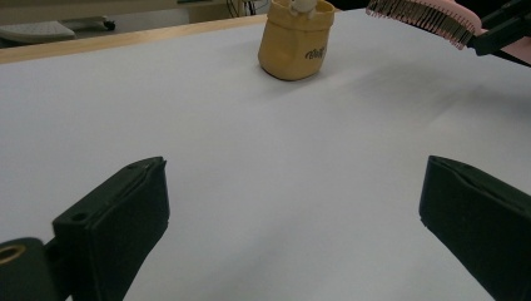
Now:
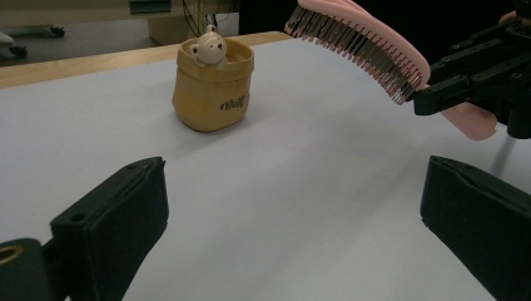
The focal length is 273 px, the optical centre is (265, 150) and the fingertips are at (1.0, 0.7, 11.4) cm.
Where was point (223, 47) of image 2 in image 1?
out of view
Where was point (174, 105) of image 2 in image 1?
[259, 59]
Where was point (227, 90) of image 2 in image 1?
[312, 40]
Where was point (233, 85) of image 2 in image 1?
[318, 35]
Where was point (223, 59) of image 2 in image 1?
[313, 9]
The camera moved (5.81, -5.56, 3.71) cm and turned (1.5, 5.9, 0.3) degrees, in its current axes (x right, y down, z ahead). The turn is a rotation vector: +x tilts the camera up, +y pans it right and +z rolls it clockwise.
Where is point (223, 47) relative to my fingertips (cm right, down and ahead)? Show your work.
Match in image 1: out of view, so can't triangulate
Depth by eye ≈ 23.7 cm
Right of the camera ≈ -3.7 cm
Down from the camera ≈ -9.1 cm
From the fingertips = (right, down, depth) - fingertips = (-3.7, -9.1, 23.7) - (1.0, 0.7, 11.4) = (-4.7, -9.8, 12.3) cm
Would closing now pinch that exact spot? no
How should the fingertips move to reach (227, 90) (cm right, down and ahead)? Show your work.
Match in image 1: (312, 40)
Lens distortion: small
With the camera's turn undone = (312, 40) rotated by (-1.5, -5.9, -0.3) degrees = (283, 49)
Disparity in x = 283 - 227 = 56 px
Pixels from centre = 283 - 265 = 18 px
Depth = (focal length × move right - pixels from centre × move ahead) / disparity = (273 × 5.81 - 18 × 3.71) / 56 = (1586.13 - 66.78) / 56 = 1519.35 / 56 = 27.1 cm
Right of the camera = (x - centre x) × depth / focal length = (227 - 265) × 27.1 / 273 = -3.8 cm
Down from the camera = (y - centre y) × depth / focal length = (90 - 150) × 27.1 / 273 = -6.0 cm
From the fingertips = (right, down, depth) - fingertips = (-3.8, -6.0, 27.1) - (1.0, 0.7, 11.4) = (-4.8, -6.7, 15.7) cm
Would closing now pinch that exact spot? no
